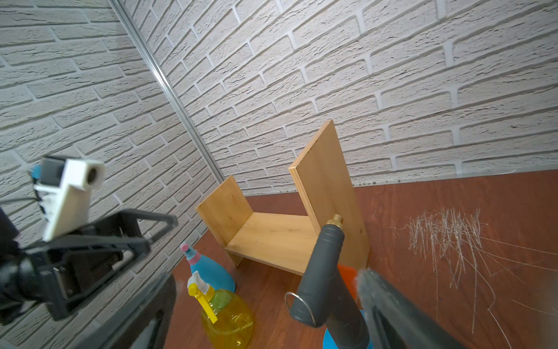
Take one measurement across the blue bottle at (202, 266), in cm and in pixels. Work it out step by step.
Physical span ≈ 16.5 cm
Edges: (184, 254), (235, 289)
Span in the image = √((235 − 184)² + (289 − 254)²) = 62 px
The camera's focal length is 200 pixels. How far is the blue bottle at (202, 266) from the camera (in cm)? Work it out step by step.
Distance from the camera = focal length × physical span / span in the image = 200 × 16.5 / 62 = 53.2 cm
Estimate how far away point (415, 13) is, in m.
0.424
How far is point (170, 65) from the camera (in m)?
0.853
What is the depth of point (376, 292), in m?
0.083
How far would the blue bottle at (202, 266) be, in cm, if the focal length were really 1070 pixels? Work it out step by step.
Distance from the camera = focal length × physical span / span in the image = 1070 × 16.5 / 62 = 284.8 cm
